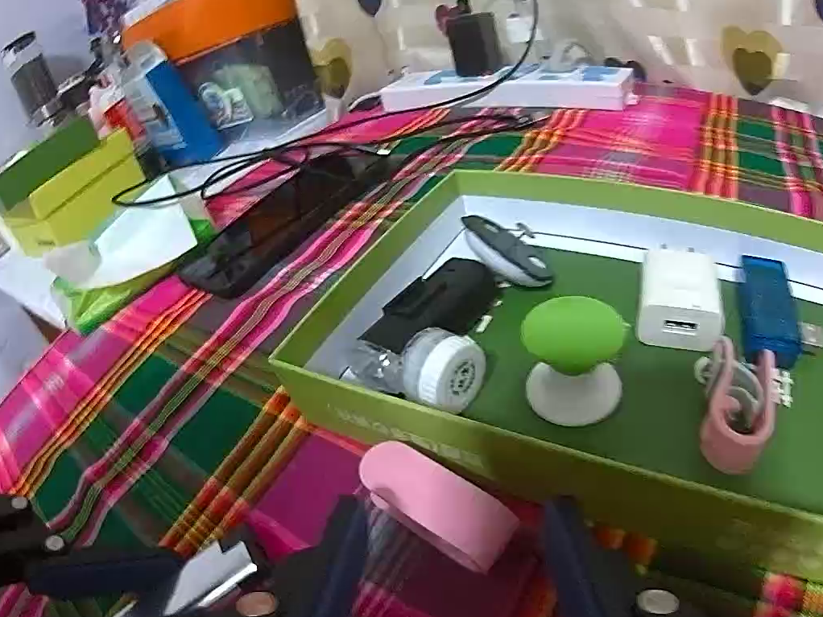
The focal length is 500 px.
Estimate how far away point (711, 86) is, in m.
0.386
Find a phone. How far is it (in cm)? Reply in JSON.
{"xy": [287, 223], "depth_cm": 29.6}
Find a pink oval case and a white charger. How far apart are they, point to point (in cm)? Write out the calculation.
Pink oval case: pixel (440, 500), depth ≈ 13.3 cm
White charger: pixel (681, 307), depth ≈ 16.3 cm
Offset across the image ≈ 10.4 cm
Depth offset = 16.3 - 13.3 = 3.0 cm
Total distance = √(offset across the image² + depth offset²) = √(10.4² + 3.0²) = 10.8 cm
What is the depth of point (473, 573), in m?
0.138
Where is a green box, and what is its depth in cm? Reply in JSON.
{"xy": [697, 488], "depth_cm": 10.3}
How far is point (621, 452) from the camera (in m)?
0.152
